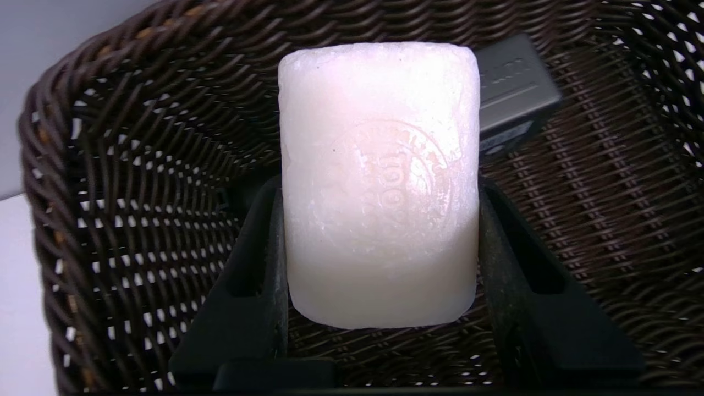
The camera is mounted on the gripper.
will need to grip the soap bar at pixel <380, 99>, how wide is it
[inches]
approximately 2.1 inches

What's the real length of the soap bar at pixel <380, 99>, longest dimension? [inches]
approximately 3.0 inches

closest to cam between the soap bar at pixel <380, 99> and the basket at pixel <150, 117>?
the soap bar

